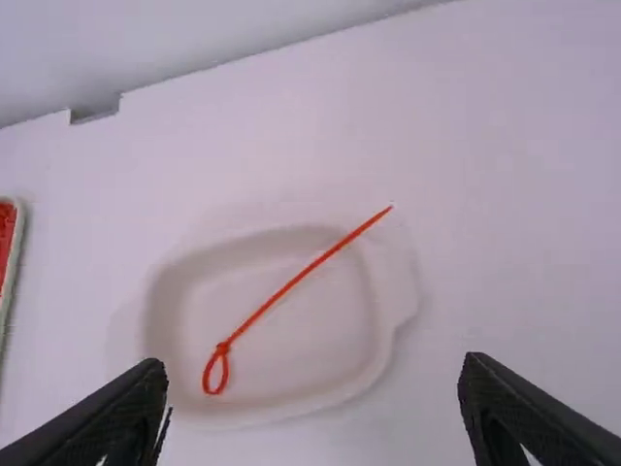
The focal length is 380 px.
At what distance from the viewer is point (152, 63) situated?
1.502 feet

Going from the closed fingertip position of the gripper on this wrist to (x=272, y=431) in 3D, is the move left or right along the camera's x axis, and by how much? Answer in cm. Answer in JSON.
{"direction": "left", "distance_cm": 3.0}

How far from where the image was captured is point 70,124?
1.517 ft

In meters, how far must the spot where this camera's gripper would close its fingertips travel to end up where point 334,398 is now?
0.18

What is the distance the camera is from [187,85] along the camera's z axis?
45.2 centimetres

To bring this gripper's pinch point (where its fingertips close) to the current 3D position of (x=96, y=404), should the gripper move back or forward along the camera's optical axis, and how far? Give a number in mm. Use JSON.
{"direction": "back", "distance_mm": 26}

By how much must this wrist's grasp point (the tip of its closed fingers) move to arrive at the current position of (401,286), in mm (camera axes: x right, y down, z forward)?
(66, 2, 191)

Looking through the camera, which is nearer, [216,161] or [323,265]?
[323,265]

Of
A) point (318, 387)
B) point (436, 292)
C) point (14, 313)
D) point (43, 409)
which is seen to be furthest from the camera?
point (14, 313)

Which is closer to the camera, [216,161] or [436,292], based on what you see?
[436,292]

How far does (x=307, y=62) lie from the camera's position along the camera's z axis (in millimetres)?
433

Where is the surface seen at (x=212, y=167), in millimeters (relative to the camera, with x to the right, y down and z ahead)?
(-103, -73, 395)

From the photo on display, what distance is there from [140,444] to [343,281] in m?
0.24

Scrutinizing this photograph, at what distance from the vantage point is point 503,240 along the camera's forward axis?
312 millimetres

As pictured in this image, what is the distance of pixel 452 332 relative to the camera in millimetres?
290

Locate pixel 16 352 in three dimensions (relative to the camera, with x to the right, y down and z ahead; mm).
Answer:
(-275, 107, 350)

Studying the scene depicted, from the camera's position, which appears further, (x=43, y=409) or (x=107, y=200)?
(x=107, y=200)

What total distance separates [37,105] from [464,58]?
51.9 cm

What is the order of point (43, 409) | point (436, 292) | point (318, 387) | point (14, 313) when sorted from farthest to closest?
point (14, 313), point (43, 409), point (436, 292), point (318, 387)

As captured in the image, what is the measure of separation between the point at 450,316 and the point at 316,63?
308 millimetres

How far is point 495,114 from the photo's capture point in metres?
0.36

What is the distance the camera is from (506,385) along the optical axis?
7.3cm

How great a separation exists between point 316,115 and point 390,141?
84mm

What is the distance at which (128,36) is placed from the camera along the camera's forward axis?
0.42 m

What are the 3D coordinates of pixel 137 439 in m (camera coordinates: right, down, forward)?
(-0.038, 0.044, 0.082)

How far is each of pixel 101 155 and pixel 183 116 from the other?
0.343ft

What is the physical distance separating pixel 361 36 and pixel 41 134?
1.328 ft
